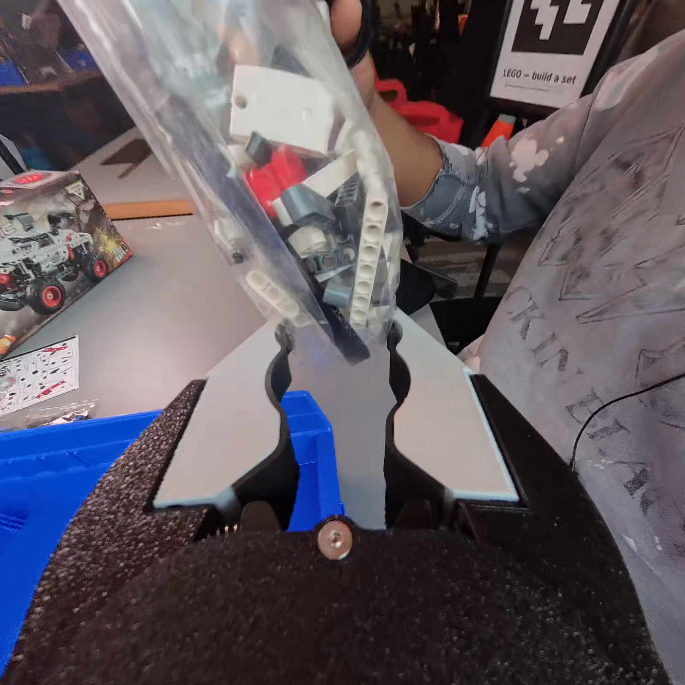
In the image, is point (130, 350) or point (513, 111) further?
point (513, 111)

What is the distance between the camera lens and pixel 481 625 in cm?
4.2

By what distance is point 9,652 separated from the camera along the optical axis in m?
0.216

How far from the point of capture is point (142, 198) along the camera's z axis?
66.8 centimetres

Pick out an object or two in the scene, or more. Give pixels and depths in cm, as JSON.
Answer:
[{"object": "lego set box", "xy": [44, 247], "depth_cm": 43.5}, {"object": "sticker sheet", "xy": [28, 373], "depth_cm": 39.1}, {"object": "blue bin", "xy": [56, 464], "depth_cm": 24.3}]

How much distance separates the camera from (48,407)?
0.356m

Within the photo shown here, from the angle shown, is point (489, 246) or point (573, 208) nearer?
point (573, 208)

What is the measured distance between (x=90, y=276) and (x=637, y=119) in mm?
694

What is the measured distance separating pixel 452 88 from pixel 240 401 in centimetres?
139.2

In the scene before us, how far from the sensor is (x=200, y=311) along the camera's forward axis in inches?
18.04

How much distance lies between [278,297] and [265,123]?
0.049m

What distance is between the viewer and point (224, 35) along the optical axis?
7.3 cm

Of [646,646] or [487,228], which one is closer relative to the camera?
[646,646]

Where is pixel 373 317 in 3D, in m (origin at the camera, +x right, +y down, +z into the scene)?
(0.012, -0.009, 0.113)

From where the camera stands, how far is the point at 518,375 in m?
0.278

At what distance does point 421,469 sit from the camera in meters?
0.067

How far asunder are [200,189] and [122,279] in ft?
1.807

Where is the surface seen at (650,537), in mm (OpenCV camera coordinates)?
(187, 119, 181)
